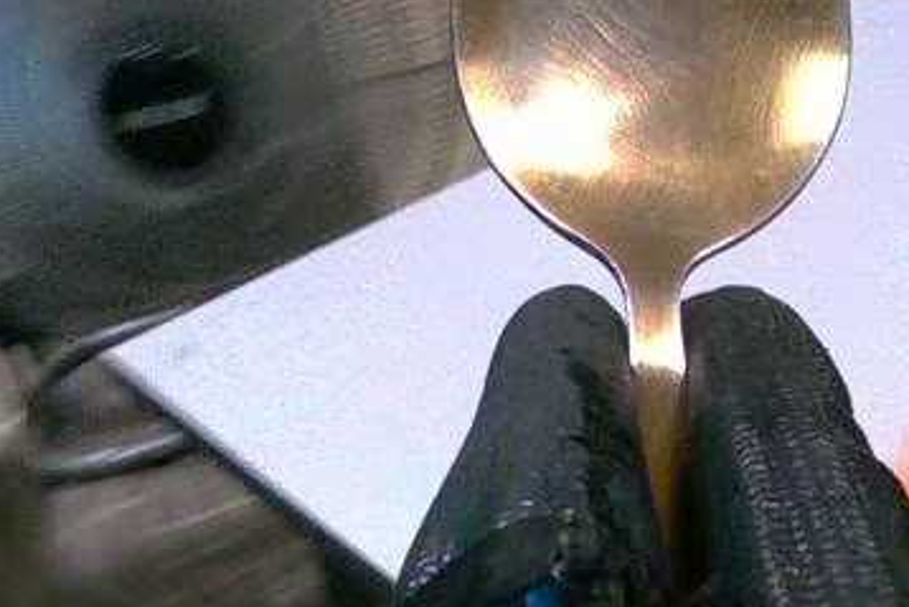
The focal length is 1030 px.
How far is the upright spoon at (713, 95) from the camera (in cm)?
11.3
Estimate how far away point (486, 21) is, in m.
0.11
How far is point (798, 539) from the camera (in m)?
0.06
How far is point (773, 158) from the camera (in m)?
0.11
